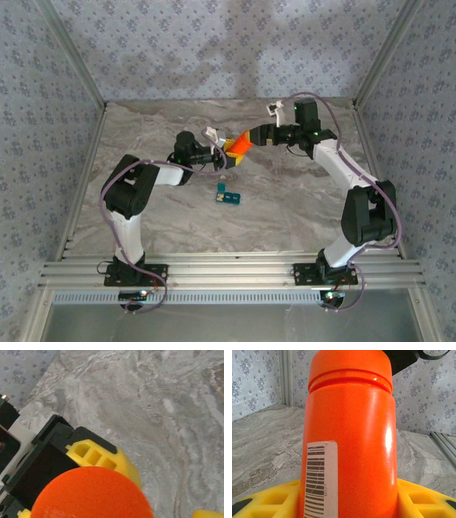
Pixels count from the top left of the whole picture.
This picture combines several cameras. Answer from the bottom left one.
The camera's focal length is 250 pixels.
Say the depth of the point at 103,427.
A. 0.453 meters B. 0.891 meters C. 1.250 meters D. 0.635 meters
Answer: A.
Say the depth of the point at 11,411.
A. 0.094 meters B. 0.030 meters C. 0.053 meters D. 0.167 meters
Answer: D.
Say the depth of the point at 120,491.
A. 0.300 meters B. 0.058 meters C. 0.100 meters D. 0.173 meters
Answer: C.
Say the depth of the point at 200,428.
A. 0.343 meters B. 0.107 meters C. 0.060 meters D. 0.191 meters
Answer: A.
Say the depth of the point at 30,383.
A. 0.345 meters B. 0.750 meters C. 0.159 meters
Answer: B.
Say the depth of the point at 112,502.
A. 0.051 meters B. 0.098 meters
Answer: B.
